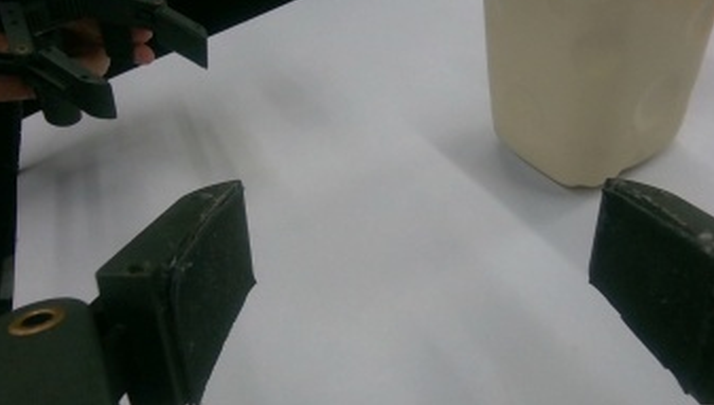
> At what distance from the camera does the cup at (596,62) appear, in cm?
18.1 centimetres.
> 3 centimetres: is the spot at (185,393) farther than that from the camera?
Yes.
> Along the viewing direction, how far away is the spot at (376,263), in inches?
9.4 inches.
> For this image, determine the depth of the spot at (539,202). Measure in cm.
23.9 centimetres.
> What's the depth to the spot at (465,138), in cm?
29.3 centimetres.
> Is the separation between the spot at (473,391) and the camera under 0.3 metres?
Yes.
